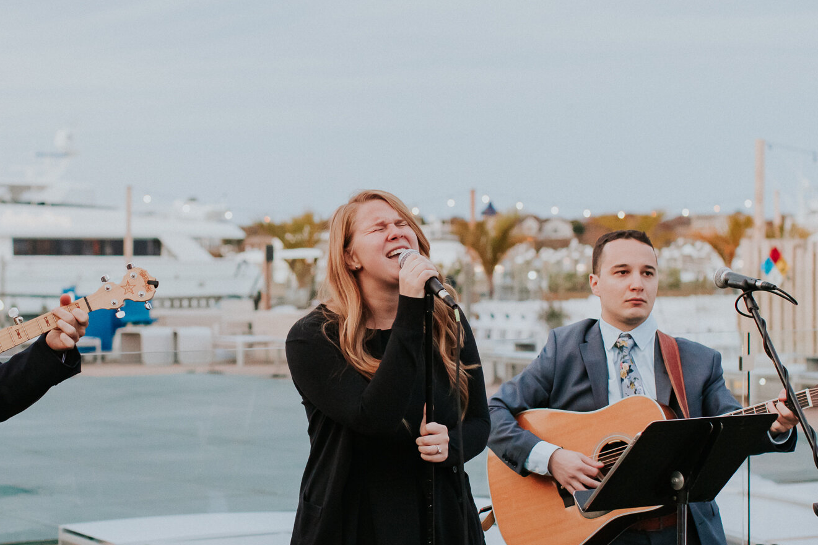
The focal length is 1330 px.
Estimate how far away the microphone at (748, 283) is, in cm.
335.2
